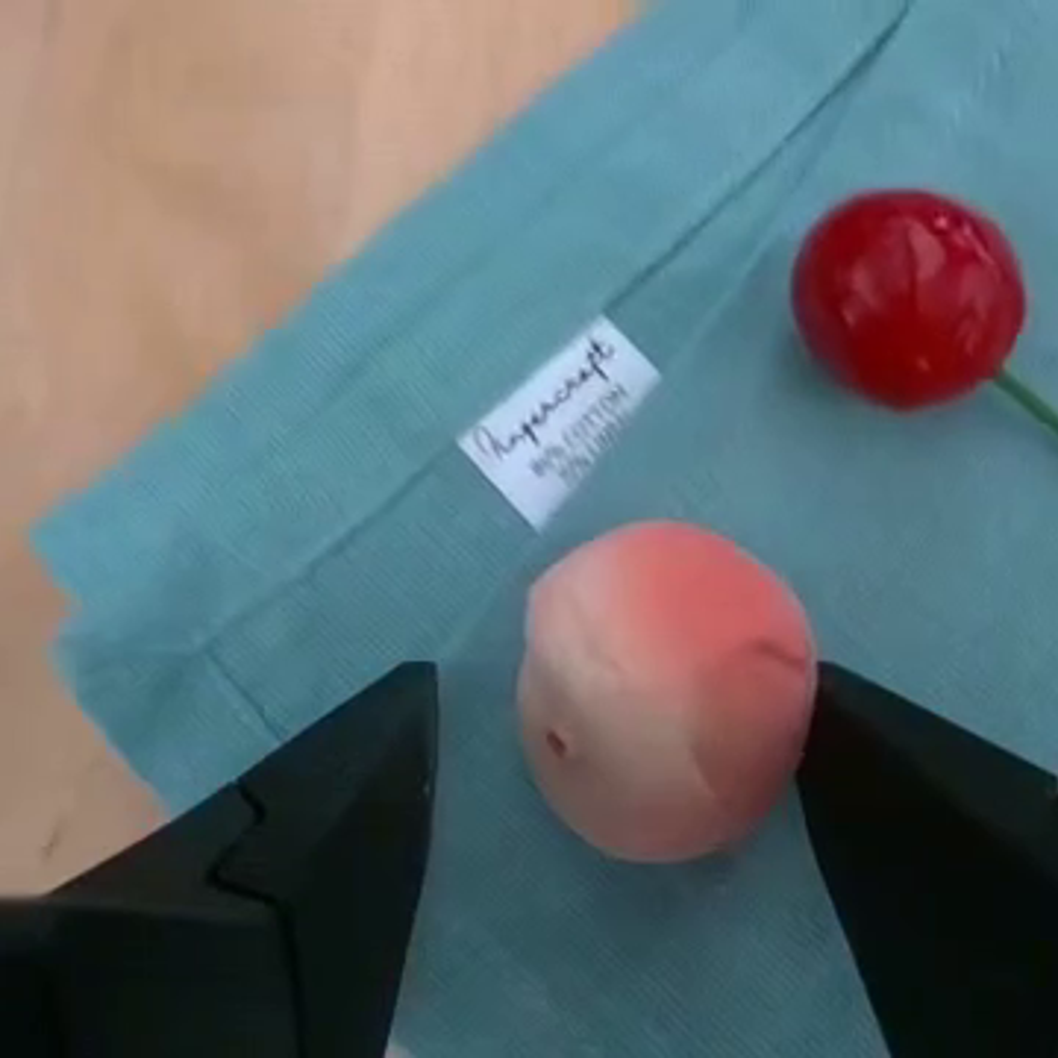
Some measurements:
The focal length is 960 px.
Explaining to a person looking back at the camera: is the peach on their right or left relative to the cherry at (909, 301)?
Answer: right
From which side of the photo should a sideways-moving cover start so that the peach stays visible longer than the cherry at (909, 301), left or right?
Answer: right
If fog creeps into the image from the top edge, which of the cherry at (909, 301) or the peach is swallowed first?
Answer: the cherry
